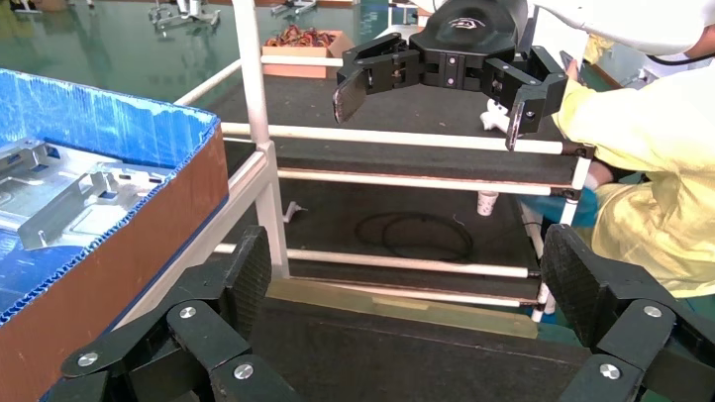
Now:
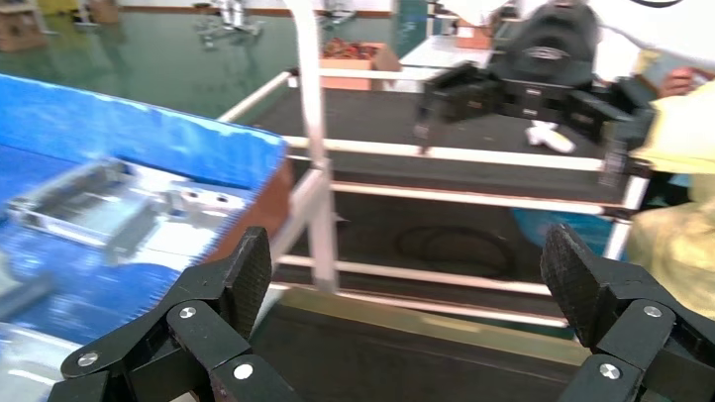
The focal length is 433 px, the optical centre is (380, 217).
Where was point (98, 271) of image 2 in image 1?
[15, 255]
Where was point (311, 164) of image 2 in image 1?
[256, 148]
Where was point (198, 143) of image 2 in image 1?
[128, 123]
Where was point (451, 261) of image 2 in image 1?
[410, 247]
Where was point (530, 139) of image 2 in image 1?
[484, 124]
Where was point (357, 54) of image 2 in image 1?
[313, 42]
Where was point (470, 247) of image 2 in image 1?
[430, 232]
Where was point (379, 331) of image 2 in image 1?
[329, 312]
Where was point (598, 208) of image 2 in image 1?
[547, 189]
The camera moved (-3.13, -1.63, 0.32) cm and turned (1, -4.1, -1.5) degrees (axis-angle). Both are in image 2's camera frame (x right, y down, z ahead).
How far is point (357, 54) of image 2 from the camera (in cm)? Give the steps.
Match in image 1: (313, 42)
Lens distortion: small
Without the rotation = (313, 42) rotated by (-1, 4.1, 1.5) degrees = (349, 51)
Shift in x = 349 − 357 = -8 px, too small to triangulate
Depth ≈ 175.6 cm
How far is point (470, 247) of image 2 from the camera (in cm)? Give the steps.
Match in image 1: (430, 232)
Lens distortion: small
Without the rotation = (430, 232) rotated by (-1, 4.1, 1.5) degrees = (461, 242)
Shift in x = 461 − 470 = -9 px, too small to triangulate
Depth ≈ 140.4 cm
